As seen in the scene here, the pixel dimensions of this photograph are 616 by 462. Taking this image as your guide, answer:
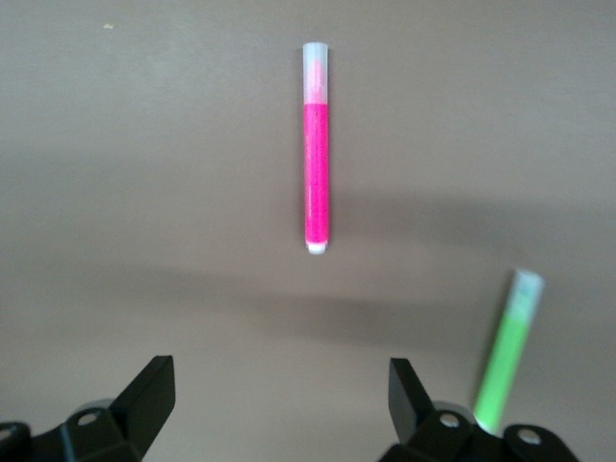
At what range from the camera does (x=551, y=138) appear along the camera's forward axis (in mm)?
243

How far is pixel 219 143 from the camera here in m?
0.25

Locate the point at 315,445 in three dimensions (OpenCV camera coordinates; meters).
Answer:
(0.004, 0.181, 0.315)

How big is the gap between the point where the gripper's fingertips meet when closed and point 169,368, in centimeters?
4.8

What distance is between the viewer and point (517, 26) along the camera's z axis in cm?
22.7

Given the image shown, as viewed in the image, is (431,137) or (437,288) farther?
(437,288)

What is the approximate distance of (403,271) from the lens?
0.27 m

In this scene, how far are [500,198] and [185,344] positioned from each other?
0.26 meters

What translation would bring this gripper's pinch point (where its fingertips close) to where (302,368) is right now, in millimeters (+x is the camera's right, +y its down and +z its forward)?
(5, 48, 132)

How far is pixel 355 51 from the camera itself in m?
0.23

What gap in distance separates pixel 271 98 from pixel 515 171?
170 millimetres

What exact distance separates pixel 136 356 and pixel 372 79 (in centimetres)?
27.5

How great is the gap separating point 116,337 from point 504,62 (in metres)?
0.34

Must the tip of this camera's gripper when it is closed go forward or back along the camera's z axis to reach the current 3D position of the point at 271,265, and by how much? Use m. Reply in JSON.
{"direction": "forward", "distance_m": 0.110}

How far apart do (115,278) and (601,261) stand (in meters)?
0.36

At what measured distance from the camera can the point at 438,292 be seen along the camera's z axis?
274 millimetres

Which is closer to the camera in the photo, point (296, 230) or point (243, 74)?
point (243, 74)

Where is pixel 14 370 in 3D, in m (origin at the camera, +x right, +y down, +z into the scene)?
(-0.245, 0.114, 0.306)

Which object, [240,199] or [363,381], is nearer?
[240,199]

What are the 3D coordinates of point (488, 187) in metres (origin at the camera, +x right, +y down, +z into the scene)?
(0.121, -0.031, 0.253)

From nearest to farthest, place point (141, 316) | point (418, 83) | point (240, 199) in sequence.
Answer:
point (418, 83) → point (240, 199) → point (141, 316)

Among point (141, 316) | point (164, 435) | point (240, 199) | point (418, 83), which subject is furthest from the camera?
point (164, 435)

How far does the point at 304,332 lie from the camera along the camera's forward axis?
0.942ft

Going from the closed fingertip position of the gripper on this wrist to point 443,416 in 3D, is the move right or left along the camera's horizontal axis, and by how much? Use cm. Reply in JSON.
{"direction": "right", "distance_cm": 4.9}

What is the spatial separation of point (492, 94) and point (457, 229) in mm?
91

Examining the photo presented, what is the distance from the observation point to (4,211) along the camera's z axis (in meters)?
0.27

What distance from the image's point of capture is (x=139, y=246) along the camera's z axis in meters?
0.27
